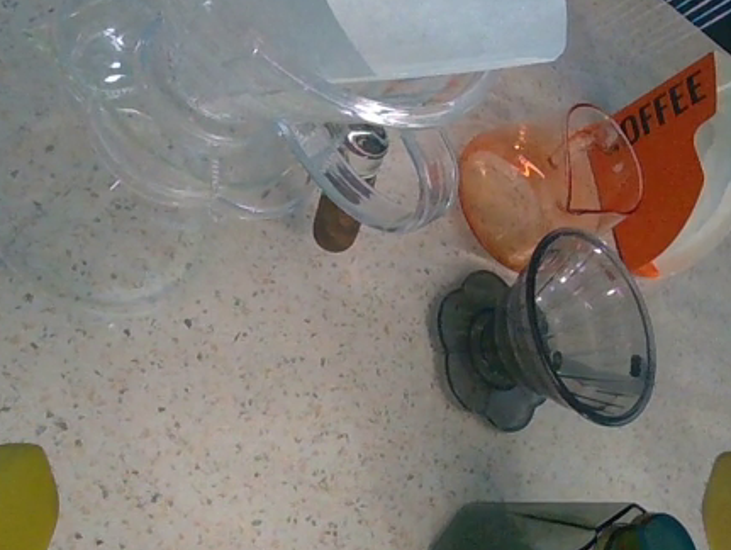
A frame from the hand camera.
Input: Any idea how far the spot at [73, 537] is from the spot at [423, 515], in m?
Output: 0.173 m
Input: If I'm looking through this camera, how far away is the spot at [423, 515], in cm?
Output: 35.0 cm
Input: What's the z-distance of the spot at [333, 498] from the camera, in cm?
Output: 32.1 cm
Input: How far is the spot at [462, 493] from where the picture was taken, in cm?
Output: 36.9 cm
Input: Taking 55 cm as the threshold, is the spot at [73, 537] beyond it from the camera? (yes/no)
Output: no
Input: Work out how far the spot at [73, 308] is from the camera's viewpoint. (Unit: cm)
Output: 27.3 cm
